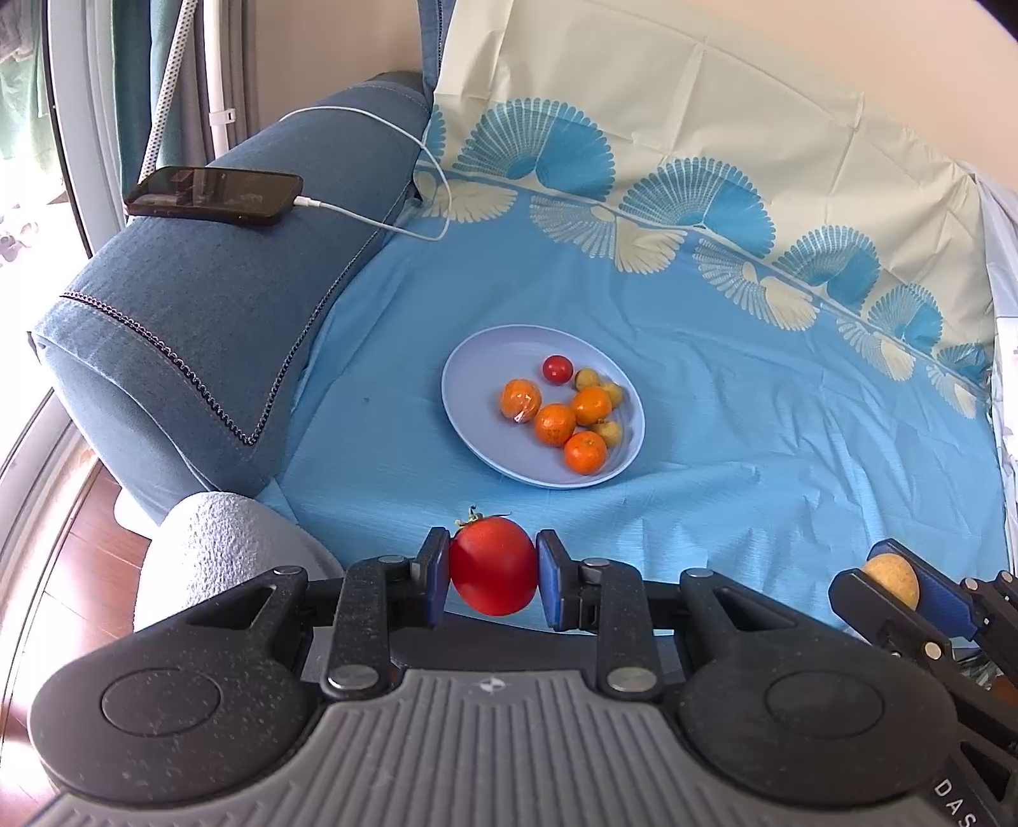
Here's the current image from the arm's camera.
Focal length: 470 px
[request] In the wrist camera image, does the dark phone need to be moved right or left to be at the red tomato at (493, 558)?
[reply] Right.
[request] Vertically in the image, from the dark phone to the red tomato at (493, 558): up or down?
[reply] Down.
[request] Which horizontal direction in the frame leads the dark phone to the plate at (493, 357)?
[reply] Right.
[request] What is the depth of the plate at (493, 357) relative to the red tomato at (493, 558), as seen from the camera: farther or closer?
[reply] Farther.
[request] To get to the plate at (493, 357), does the dark phone need to travel up or down in the frame?
[reply] Down.
[request] Is the plate at (493, 357) narrow enough to fit between fingers that open to 10 centimetres?
[reply] No.
[request] If the robot picked up the dark phone and set it down at the red tomato at (493, 558), would the object move farther from the camera or closer to the camera?
[reply] Closer.
